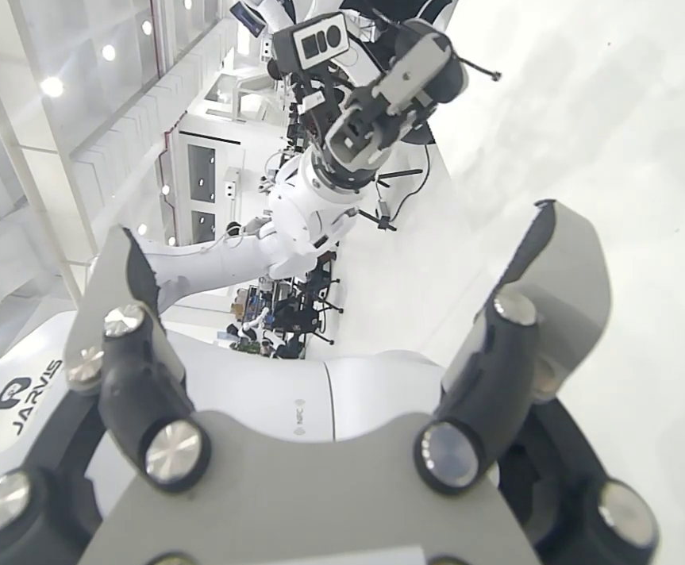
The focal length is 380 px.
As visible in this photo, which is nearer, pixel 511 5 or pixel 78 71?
pixel 511 5

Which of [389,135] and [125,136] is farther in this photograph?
[125,136]

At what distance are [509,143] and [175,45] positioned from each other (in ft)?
21.227

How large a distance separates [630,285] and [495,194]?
157 mm

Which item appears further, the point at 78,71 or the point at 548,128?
the point at 78,71

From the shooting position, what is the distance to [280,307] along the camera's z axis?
4419mm

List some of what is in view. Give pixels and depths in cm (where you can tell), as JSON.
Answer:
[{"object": "zip tie", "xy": [491, 74]}, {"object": "table", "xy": [683, 126], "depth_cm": 18.6}]

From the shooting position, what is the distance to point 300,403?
18.35 inches

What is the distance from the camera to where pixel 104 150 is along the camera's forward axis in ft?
13.398

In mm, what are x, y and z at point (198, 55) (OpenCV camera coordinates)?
(-2264, -3608, 4961)

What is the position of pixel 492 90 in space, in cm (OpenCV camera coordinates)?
(16.6, -21.0, 36.3)

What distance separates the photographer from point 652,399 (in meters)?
0.204

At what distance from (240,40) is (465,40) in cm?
623.2

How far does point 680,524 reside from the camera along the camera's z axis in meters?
0.193

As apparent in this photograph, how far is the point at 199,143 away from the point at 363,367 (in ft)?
19.079

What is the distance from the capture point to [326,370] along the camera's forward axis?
1.685 ft

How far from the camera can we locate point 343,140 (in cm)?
26.1

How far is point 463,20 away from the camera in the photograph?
1.432 feet
